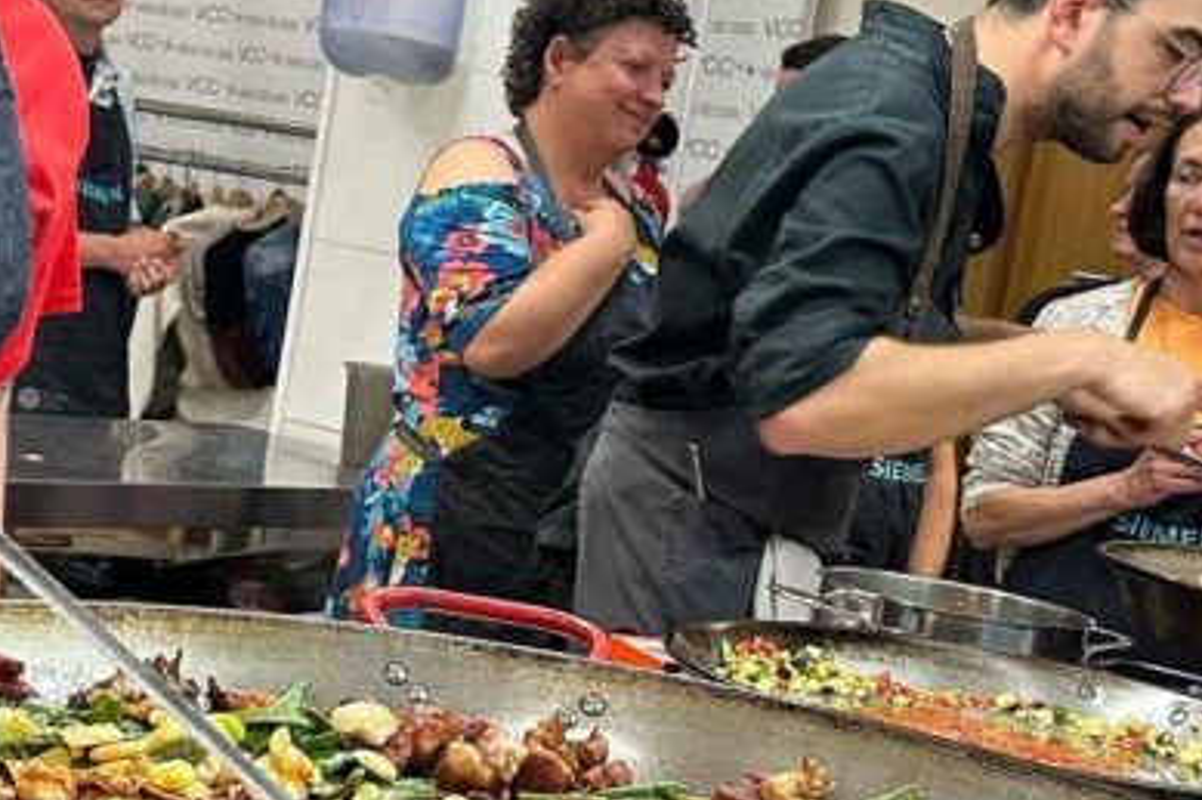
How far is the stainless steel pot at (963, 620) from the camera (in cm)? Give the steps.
Opposite edges: (821, 593), (1106, 638)
True span ~ 31.5 cm
Span in pixels = sqrt((1106 - 821)**2 + (638 - 593)**2) = 289 px
Focal length ~ 2320 px
Distance = focal length * true span / span in pixels = 2320 * 31.5 / 289 = 252.9 cm
